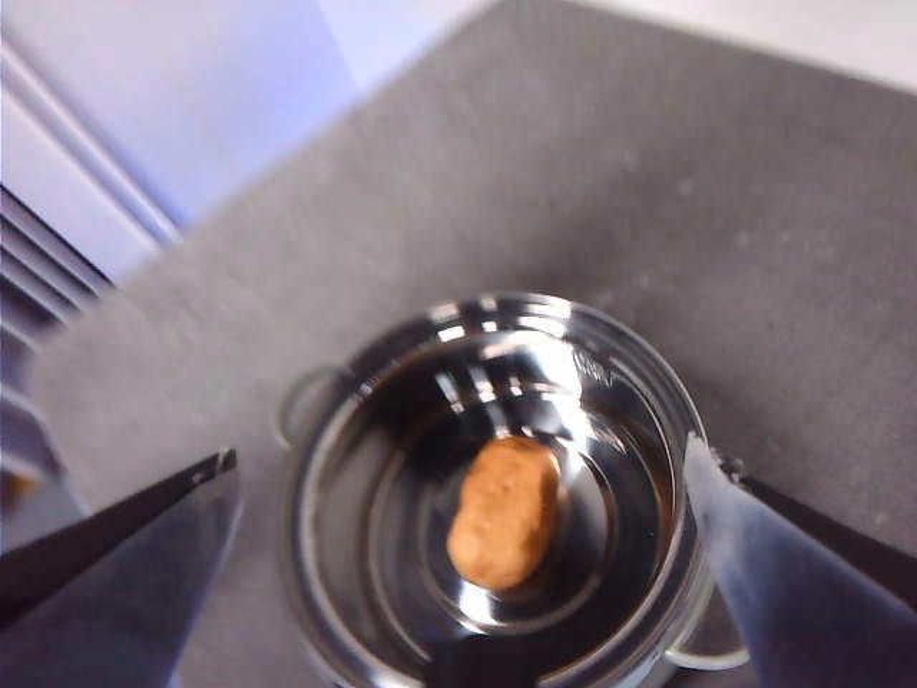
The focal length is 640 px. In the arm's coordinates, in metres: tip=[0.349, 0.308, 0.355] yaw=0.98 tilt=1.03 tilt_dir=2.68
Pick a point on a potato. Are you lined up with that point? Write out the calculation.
Potato: pixel (505, 522)
Going straight down, the gripper lands at: (561, 669)
Offset right in the picture ≈ -0.026 m
Offset up in the picture ≈ 0.076 m
Picture right, in the arm's axes = (cos(yaw), sin(yaw)) = (cos(0.98), sin(0.98)) = (0.557, 0.830)
Picture up, in the arm's axes = (-sin(yaw), cos(yaw)) = (-0.830, 0.557)
Move = offset right · picture right + offset up · picture up = -0.026 · (0.557, 0.830) + 0.076 · (-0.830, 0.557) = (-0.078, 0.021) m
Goal = tip + move = (0.349, 0.308) + (-0.078, 0.021) = (0.271, 0.329) m
Length of the move = √((-0.078)² + 0.021²) = 0.081 m
Lined up (within 0.02 m)? 0.081 ≥ 0.02, so no
